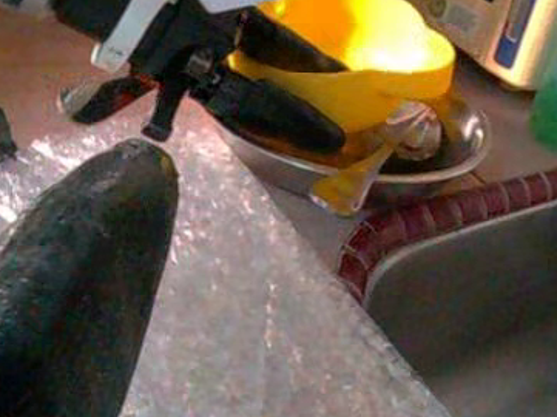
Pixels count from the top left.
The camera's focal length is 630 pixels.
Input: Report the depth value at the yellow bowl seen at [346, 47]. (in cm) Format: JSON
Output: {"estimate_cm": 35.4}
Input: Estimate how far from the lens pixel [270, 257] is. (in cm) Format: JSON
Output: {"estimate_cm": 23.4}
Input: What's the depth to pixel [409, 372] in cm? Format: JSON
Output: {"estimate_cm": 19.7}
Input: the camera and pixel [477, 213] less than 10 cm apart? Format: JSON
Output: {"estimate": false}
